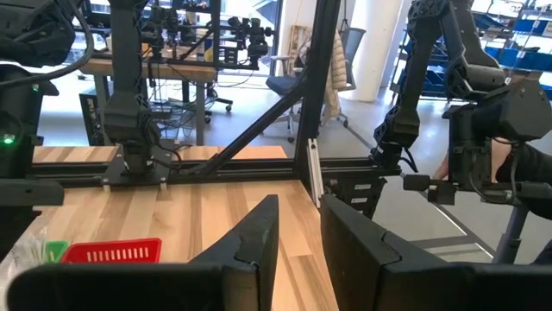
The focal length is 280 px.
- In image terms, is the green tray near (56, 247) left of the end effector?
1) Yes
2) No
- 1) Yes
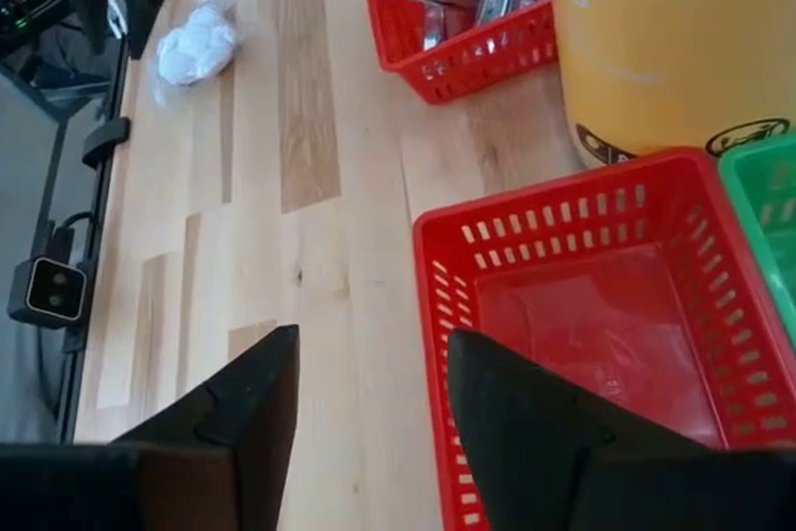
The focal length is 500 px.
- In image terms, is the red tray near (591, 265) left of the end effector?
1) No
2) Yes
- 1) No
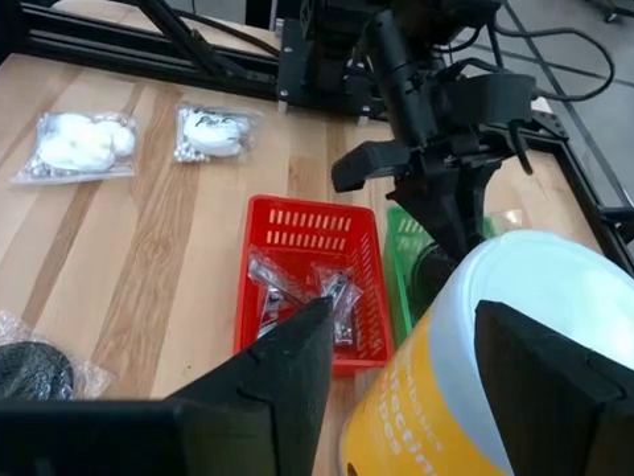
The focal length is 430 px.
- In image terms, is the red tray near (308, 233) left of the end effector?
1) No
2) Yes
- 2) Yes
